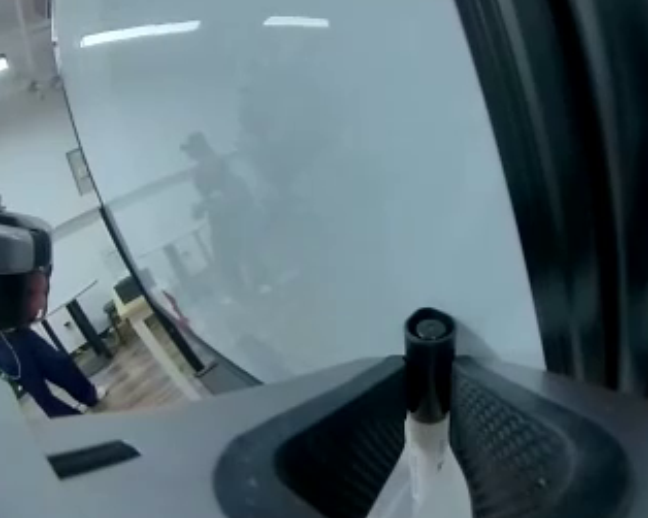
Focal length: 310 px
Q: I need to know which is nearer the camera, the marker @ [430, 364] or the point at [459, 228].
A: point at [459, 228]
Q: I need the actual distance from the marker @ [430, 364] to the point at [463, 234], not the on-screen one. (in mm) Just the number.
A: 52
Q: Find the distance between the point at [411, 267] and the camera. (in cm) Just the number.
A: 9.9
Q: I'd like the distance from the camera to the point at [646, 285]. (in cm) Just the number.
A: 4.1
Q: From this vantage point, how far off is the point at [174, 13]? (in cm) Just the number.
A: 13.4
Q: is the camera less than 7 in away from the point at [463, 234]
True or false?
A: true
